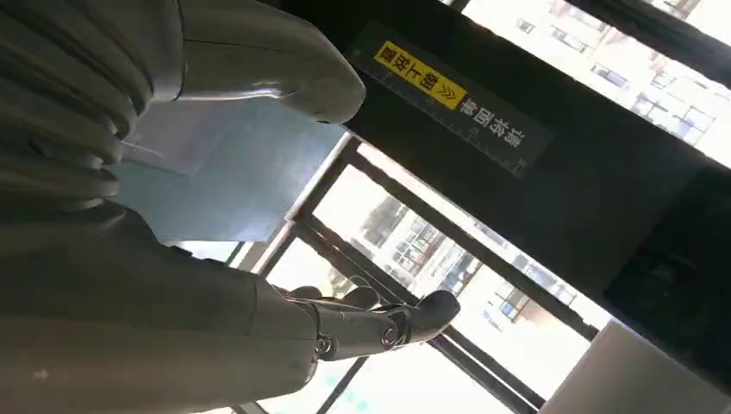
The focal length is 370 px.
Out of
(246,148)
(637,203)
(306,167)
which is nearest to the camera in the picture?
(637,203)

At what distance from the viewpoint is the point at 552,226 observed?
1.017 feet

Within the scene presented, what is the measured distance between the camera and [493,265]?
95.29 inches

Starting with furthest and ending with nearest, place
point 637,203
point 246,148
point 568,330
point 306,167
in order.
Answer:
point 568,330
point 306,167
point 246,148
point 637,203

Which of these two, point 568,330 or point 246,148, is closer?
point 246,148

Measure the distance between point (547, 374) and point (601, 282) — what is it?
7.826 ft

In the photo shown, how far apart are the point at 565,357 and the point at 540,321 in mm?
250

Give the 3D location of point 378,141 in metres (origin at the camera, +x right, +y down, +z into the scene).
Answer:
(0.012, -0.063, 0.348)

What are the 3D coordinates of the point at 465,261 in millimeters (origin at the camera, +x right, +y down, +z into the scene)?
(654, 346, 2453)

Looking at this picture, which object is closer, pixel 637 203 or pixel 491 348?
pixel 637 203

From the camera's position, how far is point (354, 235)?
2.561 meters

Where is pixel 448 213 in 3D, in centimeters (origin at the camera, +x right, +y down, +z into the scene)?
(55.3, 2.9, 251.1)

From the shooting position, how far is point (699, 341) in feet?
0.931

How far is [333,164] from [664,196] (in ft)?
7.760

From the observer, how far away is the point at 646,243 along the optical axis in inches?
11.57

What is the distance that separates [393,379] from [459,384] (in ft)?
1.342

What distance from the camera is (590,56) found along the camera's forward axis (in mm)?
2414

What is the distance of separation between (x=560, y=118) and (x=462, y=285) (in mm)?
2245

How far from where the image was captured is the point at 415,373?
233.3 cm

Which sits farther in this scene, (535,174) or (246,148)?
(246,148)

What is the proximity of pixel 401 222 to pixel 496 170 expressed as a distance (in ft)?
7.312

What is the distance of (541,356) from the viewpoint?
7.546ft

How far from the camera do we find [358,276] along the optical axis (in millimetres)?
2437
